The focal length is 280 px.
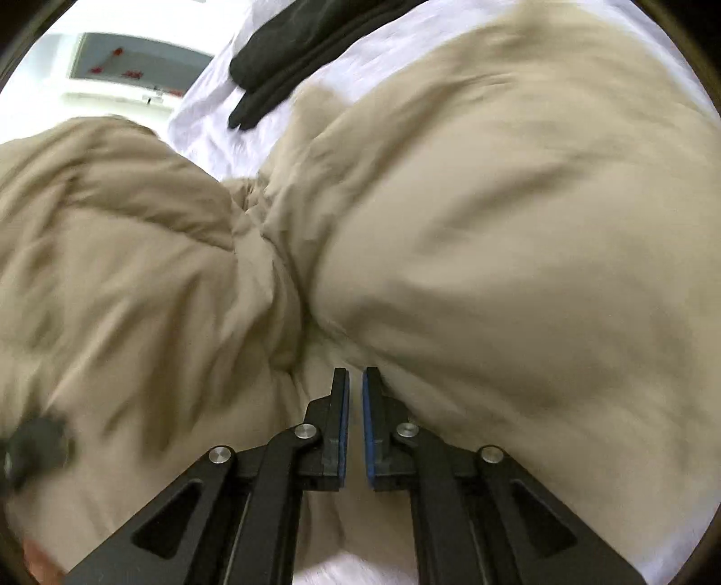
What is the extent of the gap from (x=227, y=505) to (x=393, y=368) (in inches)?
3.13

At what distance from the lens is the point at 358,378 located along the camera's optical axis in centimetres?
11.6

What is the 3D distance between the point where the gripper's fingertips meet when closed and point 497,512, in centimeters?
9.3

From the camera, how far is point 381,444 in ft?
0.23

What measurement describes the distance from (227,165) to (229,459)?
0.44 metres

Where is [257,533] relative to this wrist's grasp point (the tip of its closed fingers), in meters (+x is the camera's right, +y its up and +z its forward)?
(-0.020, -0.009, -0.091)

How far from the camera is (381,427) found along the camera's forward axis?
7.8 cm

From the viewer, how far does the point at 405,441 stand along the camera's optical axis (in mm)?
69

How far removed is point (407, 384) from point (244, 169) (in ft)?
1.15

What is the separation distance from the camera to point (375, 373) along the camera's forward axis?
0.11 meters

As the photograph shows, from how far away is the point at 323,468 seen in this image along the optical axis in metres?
0.06

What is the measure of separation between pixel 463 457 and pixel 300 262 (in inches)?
4.25

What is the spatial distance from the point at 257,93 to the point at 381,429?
1.450 feet

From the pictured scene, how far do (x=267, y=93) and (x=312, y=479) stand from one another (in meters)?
0.43

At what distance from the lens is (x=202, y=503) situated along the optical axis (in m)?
0.04

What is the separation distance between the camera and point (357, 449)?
0.11 meters

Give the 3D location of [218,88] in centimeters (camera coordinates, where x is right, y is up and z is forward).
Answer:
(-37.0, 59.9, 51.1)

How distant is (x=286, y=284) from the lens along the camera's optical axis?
131mm

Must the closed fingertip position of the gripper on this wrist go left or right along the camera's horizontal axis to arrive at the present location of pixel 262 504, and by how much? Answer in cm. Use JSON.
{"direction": "left", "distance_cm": 2.1}

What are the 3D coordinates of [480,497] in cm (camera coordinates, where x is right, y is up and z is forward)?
(3.3, -5.0, 5.3)

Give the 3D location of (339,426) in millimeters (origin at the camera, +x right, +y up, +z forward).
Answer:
(-4, -38, 80)
